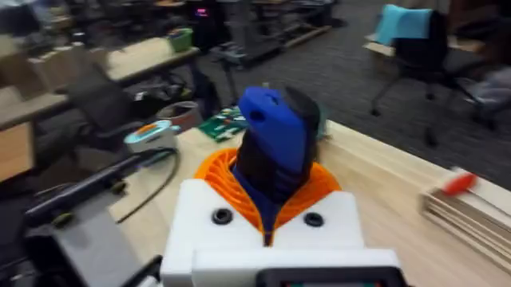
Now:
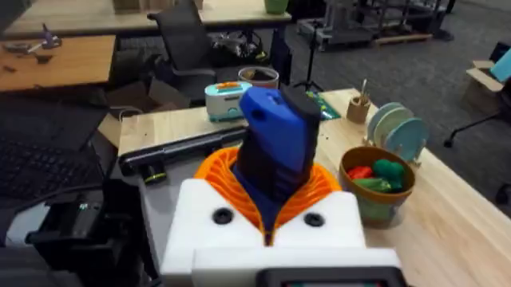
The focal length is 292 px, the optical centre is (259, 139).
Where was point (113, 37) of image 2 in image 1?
[27, 123]
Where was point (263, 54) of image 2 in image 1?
[187, 90]
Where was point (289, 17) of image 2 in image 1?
[196, 50]
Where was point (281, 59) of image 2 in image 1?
[204, 89]
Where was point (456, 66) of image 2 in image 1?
[357, 45]
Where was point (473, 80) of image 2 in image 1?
[373, 52]
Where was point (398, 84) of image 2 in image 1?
[316, 76]
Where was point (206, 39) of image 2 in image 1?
[123, 95]
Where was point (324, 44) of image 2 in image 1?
[242, 62]
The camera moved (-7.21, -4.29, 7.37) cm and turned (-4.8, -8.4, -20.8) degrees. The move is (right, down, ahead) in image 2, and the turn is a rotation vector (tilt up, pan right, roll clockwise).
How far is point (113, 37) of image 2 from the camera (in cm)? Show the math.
In image 1: (27, 123)
Lens distortion: small
Without the rotation = (27, 123) rotated by (4.8, 8.4, 20.8) degrees = (108, 33)
Shift in x = 108 − 113 = -5 px, too small to triangulate
Depth by eye ≈ 165.6 cm
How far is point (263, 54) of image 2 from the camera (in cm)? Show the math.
In image 1: (187, 90)
Lens distortion: small
Without the rotation = (187, 90) rotated by (4.8, 8.4, 20.8) degrees = (256, 51)
Shift in x = 256 − 263 = -7 px, too small to triangulate
Depth by eye ≈ 279.8 cm
